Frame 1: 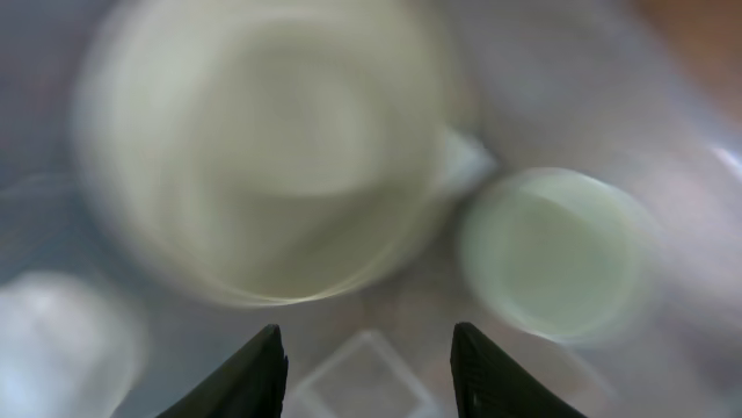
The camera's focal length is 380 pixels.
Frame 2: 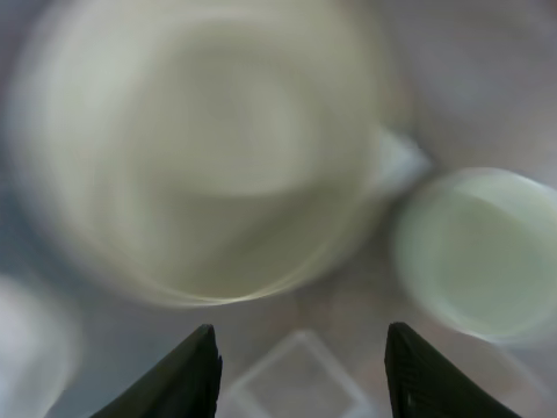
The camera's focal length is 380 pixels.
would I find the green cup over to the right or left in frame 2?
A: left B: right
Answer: B
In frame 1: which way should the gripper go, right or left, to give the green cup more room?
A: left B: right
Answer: A
